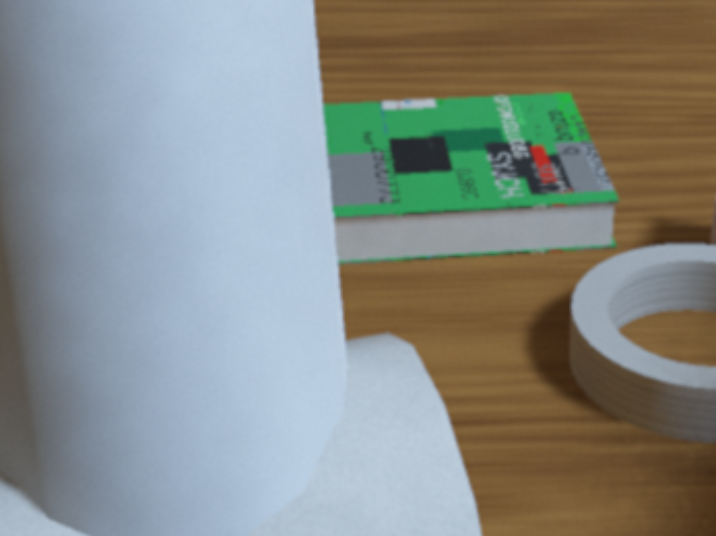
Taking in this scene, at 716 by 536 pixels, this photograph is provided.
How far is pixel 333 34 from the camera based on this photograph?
34.79 inches

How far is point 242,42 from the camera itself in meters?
0.225

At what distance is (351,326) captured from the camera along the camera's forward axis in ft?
2.003

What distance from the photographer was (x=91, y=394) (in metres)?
0.234

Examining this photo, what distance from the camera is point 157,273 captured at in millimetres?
228

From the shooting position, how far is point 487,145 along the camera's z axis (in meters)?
0.696

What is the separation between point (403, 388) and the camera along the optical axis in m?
0.266

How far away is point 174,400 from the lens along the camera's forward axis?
235 millimetres
